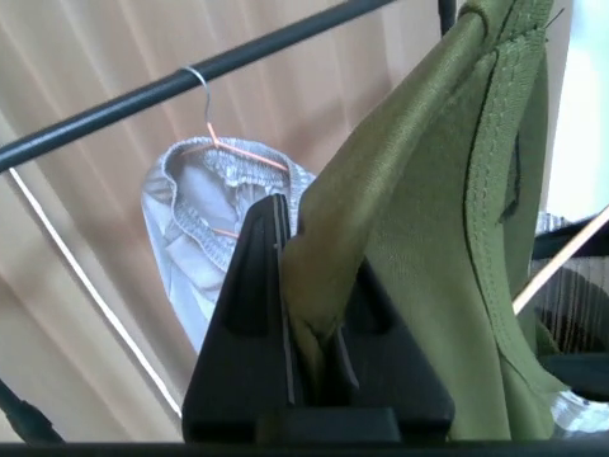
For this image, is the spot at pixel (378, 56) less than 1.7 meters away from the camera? yep
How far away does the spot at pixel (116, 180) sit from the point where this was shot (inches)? It's 23.9 inches away.
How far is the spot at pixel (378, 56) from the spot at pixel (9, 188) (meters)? I'd say 0.651 meters.
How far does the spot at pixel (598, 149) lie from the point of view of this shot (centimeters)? Maybe 123.2 centimeters.
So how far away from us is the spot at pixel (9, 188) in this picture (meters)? About 0.517 meters from the camera.
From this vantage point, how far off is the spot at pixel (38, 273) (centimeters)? It's 59.0 centimeters away.
